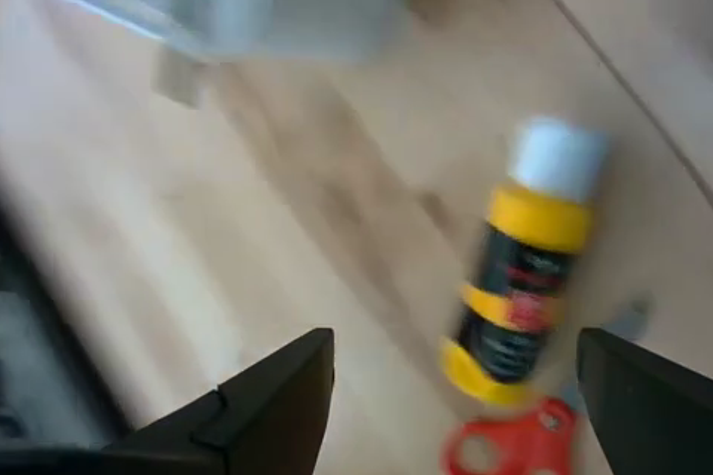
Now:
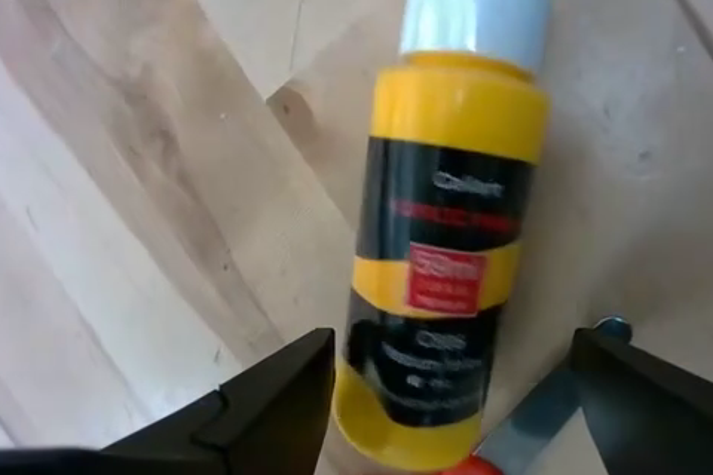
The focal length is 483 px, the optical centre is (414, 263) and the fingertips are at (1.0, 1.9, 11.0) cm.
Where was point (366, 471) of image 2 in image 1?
[479, 413]
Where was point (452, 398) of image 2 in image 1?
[520, 371]
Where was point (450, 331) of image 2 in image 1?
[524, 336]
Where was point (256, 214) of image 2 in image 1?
[410, 261]
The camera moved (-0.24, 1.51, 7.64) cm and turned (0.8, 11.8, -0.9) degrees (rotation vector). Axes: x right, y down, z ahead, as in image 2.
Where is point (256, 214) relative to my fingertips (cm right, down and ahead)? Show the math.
Same point in image 1: (410, 261)
Lens distortion: small
Corrected for the turn = (410, 261) rotated by (-0.8, -11.8, 0.9) degrees = (309, 267)
Disparity in x = 309 - 256 = 53 px
Pixels from centre = 309 - 414 = -105 px
Depth = (focal length × move right - pixels from centre × move ahead) / disparity = (483 × (-0.24) - (-105) × 7.64) / 53 = (-115.92 - (-802.2)) / 53 = 686.28 / 53 = 12.9 cm
Right of the camera = (x - centre x) × depth / focal length = (256 - 414) × 12.9 / 483 = -4.2 cm
Down from the camera = (y - centre y) × depth / focal length = (214 - 263) × 12.9 / 483 = -1.3 cm
From the fingertips = (right, down, depth) - fingertips = (-4.2, -1.3, 12.9) - (1.0, 1.9, 11.0) = (-5.2, -3.2, 1.9) cm
Is that point where the fingertips would close? no
